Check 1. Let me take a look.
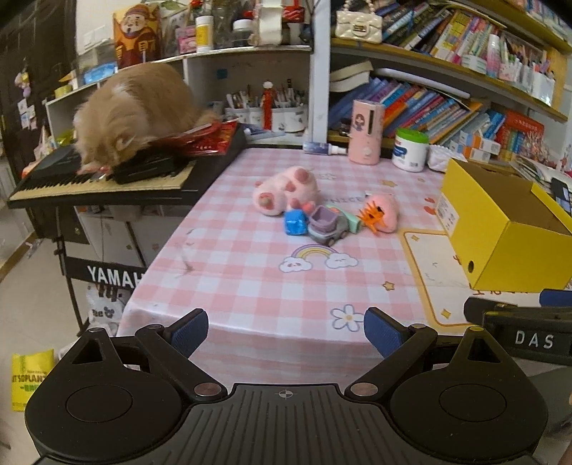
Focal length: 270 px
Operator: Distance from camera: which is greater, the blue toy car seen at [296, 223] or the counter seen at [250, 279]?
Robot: The blue toy car.
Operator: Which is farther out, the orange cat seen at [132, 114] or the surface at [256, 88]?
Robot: The surface at [256, 88].
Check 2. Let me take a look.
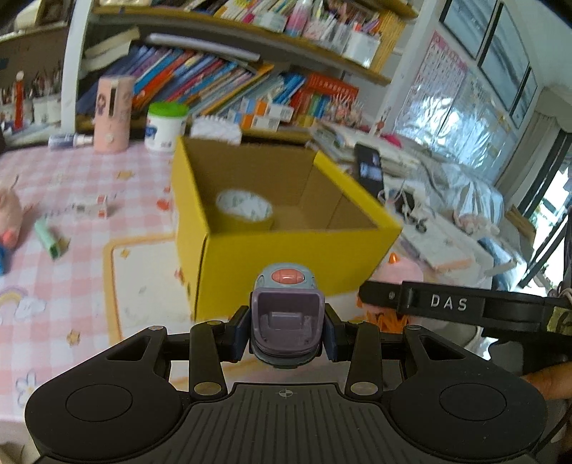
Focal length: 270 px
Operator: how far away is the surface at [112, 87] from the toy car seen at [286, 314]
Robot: About 53.6 cm.
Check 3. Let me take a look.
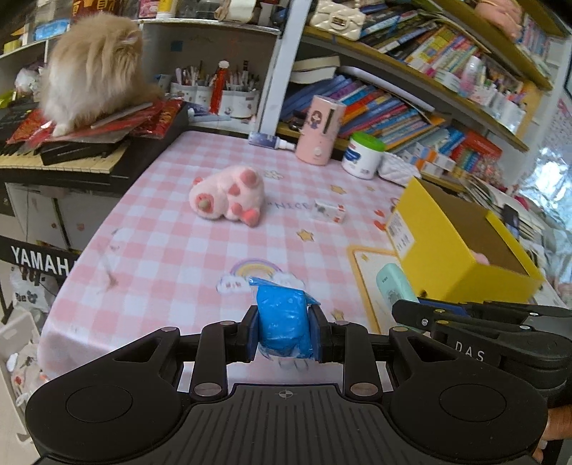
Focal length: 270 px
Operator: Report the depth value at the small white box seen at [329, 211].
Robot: About 43.9 cm.
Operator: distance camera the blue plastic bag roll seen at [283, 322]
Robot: About 12.4 cm.
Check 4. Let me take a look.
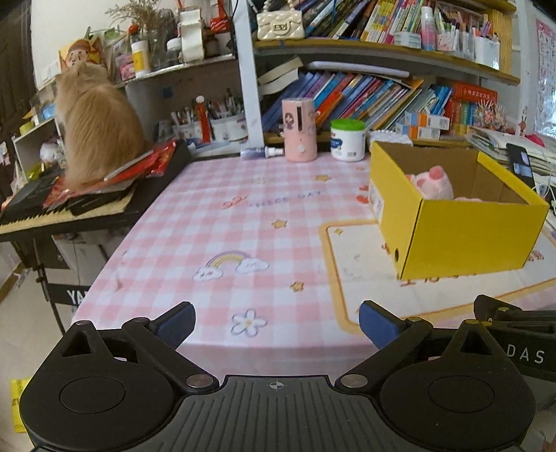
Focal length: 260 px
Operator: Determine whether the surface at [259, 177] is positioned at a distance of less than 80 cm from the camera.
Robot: Yes.
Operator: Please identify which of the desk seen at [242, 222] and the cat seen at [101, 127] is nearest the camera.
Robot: The desk.
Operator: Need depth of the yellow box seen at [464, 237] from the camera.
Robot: About 26.4 cm.
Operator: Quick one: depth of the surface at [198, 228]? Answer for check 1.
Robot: About 42.2 cm.
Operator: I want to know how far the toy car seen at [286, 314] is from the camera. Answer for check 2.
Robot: About 12.3 cm.
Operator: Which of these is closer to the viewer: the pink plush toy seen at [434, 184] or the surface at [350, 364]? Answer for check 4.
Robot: The surface at [350, 364].
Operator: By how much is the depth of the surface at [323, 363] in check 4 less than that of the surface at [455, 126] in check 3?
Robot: 52.6 cm.
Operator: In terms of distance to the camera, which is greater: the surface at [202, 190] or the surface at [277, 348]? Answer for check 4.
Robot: The surface at [202, 190].
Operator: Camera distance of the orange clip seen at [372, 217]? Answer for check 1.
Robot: About 40.0 cm.
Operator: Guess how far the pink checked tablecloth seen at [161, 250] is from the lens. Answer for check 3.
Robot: About 30.9 cm.
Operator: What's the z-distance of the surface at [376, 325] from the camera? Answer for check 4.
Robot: About 11.4 cm.
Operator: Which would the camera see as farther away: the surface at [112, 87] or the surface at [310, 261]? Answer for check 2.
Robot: The surface at [112, 87].
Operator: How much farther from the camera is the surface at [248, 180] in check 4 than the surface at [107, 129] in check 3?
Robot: 21.5 cm.
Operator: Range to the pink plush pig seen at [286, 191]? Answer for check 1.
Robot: About 41.8 cm.
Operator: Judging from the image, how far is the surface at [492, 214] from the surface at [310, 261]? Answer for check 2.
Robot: About 288.7 cm.
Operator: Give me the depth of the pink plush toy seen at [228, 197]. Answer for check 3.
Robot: About 35.6 cm.
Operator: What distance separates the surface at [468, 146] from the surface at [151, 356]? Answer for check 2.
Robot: About 253.5 cm.
